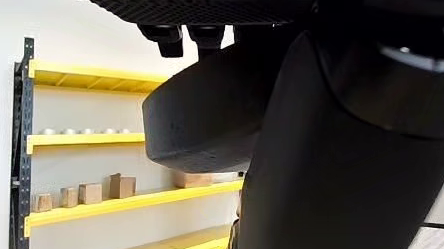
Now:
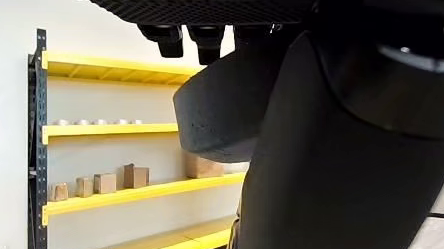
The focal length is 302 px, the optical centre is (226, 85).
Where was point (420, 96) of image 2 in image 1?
on the gripper
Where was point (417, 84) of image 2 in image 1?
on the gripper
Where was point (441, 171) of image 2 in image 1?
on the gripper
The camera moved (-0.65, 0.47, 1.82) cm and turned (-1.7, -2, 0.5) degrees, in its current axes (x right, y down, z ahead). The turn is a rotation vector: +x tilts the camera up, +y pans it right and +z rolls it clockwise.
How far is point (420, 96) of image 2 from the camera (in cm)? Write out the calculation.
In image 1: it moves with the camera, so can't triangulate
Estimated depth ≈ 6.0 cm
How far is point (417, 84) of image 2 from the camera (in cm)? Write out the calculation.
In image 1: it moves with the camera, so can't triangulate
Estimated depth ≈ 6.0 cm
